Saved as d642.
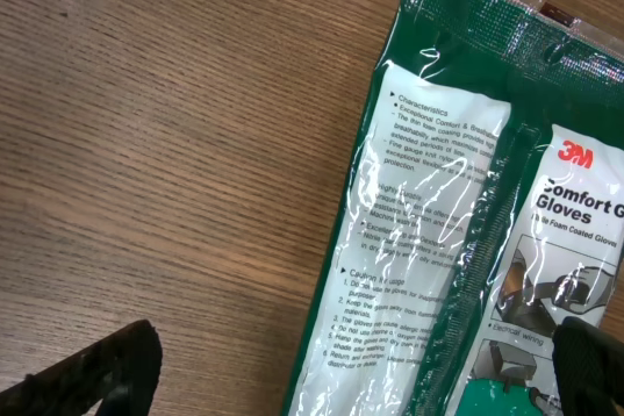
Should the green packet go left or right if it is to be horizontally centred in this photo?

left

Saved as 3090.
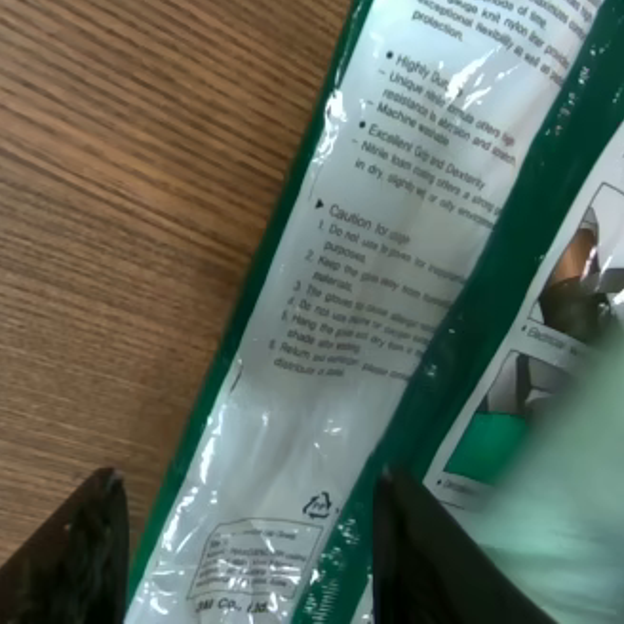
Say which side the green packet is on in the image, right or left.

right

